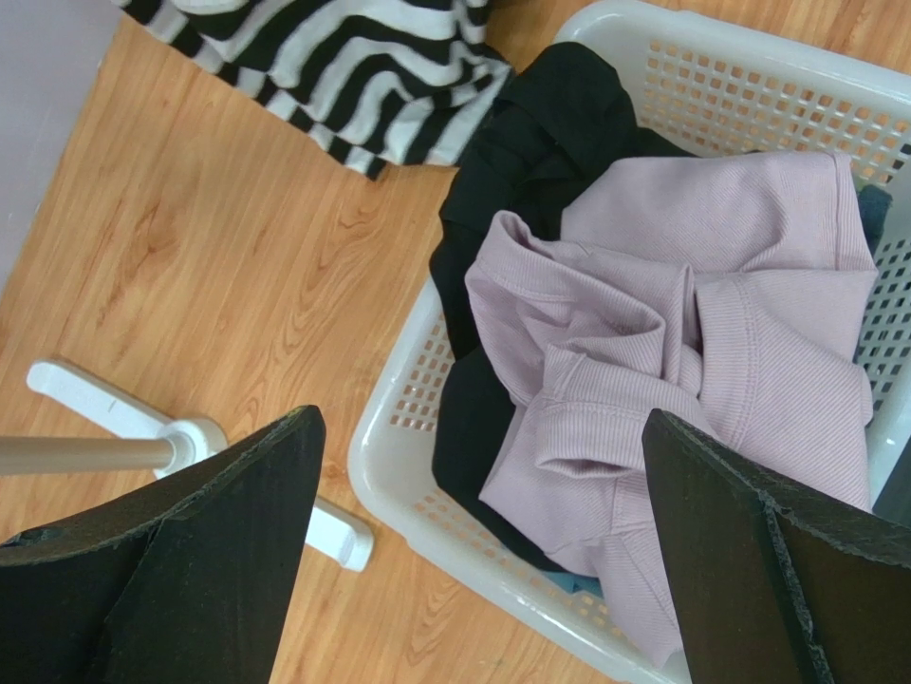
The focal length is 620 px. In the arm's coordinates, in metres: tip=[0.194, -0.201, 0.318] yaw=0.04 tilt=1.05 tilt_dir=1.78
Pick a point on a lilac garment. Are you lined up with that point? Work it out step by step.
Lilac garment: at (712, 329)
Going straight down, the gripper lands at: (564, 432)
Offset right in the image ≈ 0.062 m
Offset up in the image ≈ 0.047 m
Image right, in the arm's axes = (cos(yaw), sin(yaw)) = (cos(0.04), sin(0.04)) = (0.999, 0.040)
Image up, in the arm's axes = (-sin(yaw), cos(yaw)) = (-0.040, 0.999)
Move = offset right · image right + offset up · image up = 0.062 · (0.999, 0.040) + 0.047 · (-0.040, 0.999) = (0.060, 0.049) m
Goal = tip + move = (0.194, -0.201) + (0.060, 0.049) = (0.254, -0.152) m
Length of the move = √(0.060² + 0.049²) = 0.077 m
Lined up (within 0.02 m)? 0.077 ≥ 0.02, so no
